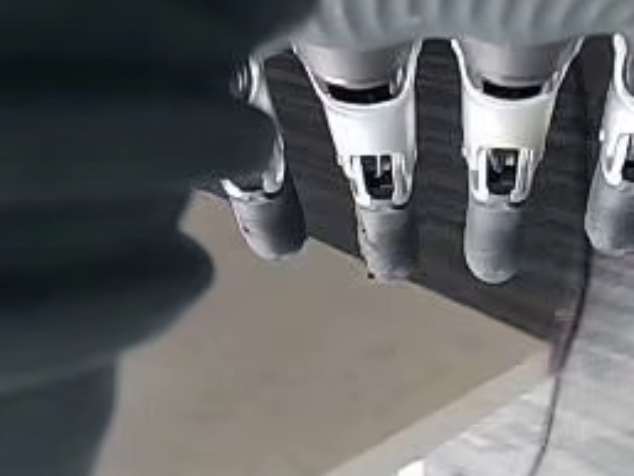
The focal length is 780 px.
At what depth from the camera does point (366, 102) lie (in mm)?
138

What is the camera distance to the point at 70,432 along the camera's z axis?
0.218 ft

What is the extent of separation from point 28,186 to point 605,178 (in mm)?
146

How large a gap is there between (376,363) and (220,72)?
0.826 metres

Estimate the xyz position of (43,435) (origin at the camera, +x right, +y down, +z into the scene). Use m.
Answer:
(-0.021, 0.016, 0.063)

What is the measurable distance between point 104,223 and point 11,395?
0.048 feet

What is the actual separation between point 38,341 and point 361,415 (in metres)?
0.754

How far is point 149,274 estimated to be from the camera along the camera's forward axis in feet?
0.220

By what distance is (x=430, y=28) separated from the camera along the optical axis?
0.353ft

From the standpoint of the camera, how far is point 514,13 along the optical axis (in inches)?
3.85

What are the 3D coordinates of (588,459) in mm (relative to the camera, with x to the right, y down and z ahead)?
(357, 290, 958)

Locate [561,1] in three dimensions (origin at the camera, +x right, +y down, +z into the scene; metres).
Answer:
(0.029, -0.028, 0.094)

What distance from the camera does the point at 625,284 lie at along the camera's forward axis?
822mm

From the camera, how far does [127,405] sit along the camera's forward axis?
2.765ft

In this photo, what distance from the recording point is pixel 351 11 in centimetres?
9.8

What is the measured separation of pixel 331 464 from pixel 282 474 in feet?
0.155

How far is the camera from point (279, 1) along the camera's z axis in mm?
67
